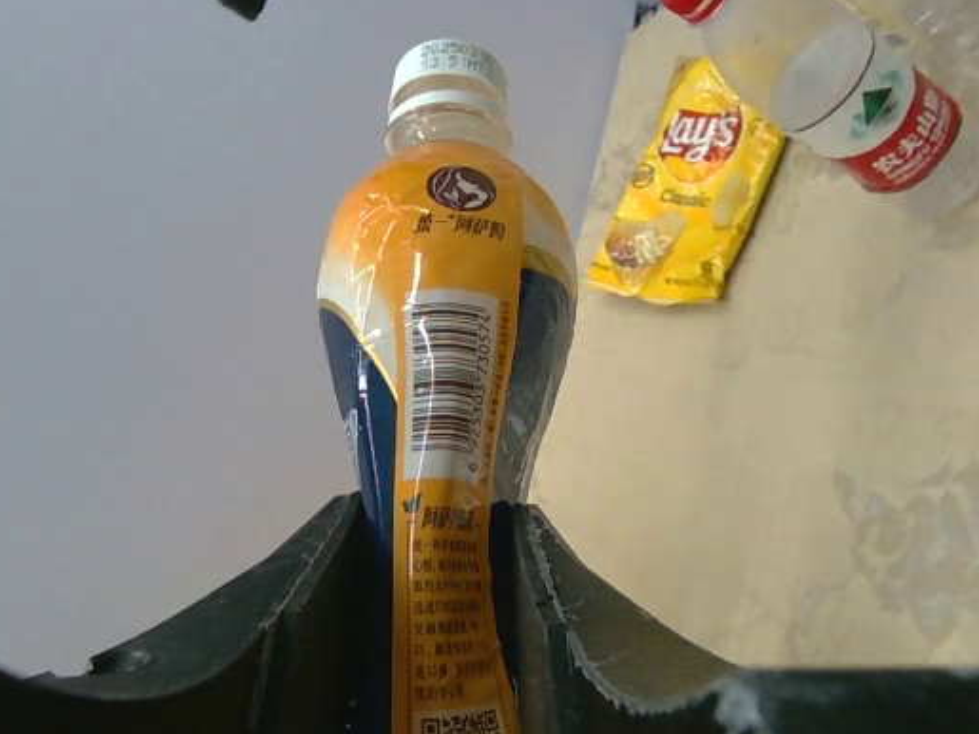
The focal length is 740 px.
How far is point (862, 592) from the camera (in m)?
0.422
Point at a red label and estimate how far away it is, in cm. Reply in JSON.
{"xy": [911, 153], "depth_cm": 40.5}
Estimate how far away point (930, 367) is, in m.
0.429
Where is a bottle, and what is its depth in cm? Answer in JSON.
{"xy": [793, 52], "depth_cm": 36.6}
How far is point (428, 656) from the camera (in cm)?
11.4
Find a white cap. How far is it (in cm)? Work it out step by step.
Pixel: (441, 56)
Opposite edges: (394, 81), (505, 77)
Apparent size = sqrt((505 - 394)^2 + (81 - 77)^2) = 111 px
Real size ≈ 2.7 cm
Distance from the camera = focal length * real size / apparent size = 740 * 2.7 / 111 = 18.0 cm
